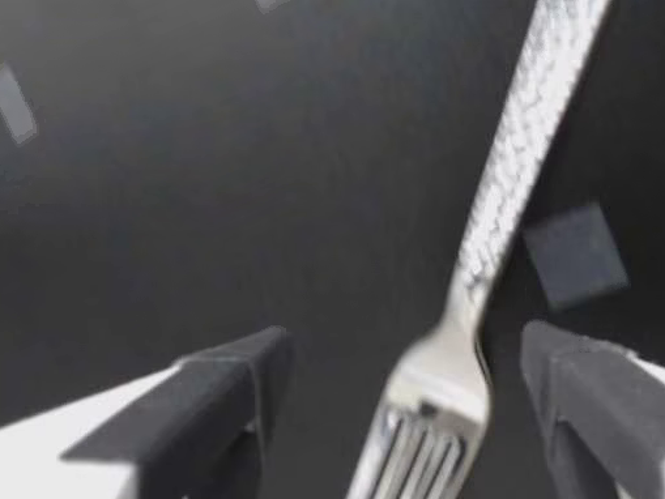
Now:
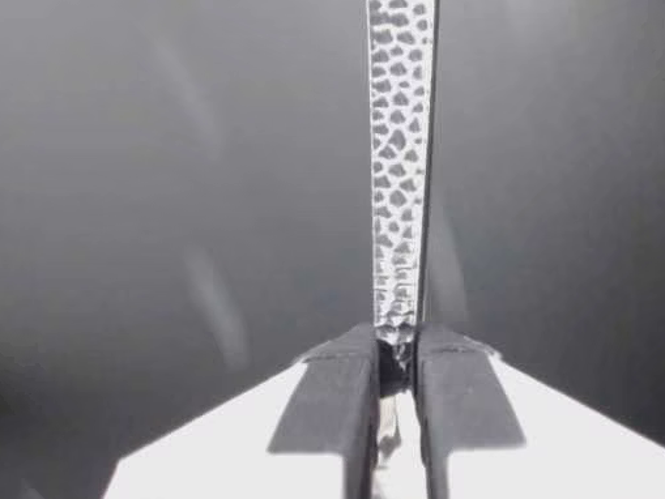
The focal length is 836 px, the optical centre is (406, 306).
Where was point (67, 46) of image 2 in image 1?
out of view
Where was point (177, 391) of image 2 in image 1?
[5, 218]
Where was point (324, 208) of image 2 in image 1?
out of view
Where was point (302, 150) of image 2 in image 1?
out of view
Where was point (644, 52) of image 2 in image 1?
out of view
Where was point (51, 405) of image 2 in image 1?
out of view
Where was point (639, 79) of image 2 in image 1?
out of view
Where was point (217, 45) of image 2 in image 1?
out of view
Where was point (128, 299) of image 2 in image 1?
out of view
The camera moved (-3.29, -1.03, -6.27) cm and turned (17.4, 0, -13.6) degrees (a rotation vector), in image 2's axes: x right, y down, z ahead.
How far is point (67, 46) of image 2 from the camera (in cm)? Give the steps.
Match in image 1: out of view, so can't triangulate
Depth ≈ 32.3 cm
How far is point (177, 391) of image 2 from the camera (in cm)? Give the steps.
Match in image 1: (5, 218)
Lens distortion: small
Corrected for the turn = (5, 218) rotated by (-17.4, 0, 13.6) degrees = (8, 379)
Shift in x = 8 - 177 = -169 px
Pixels from centre = 8 - 406 = -398 px
Depth = (focal length * move right - pixels from centre * move ahead) / shift = (836 * (-3.29) - (-398) * (-6.27)) / (-169) = (-2750.44 - 2495.46) / (-169) = -5245.9 / (-169) = 31.0 cm
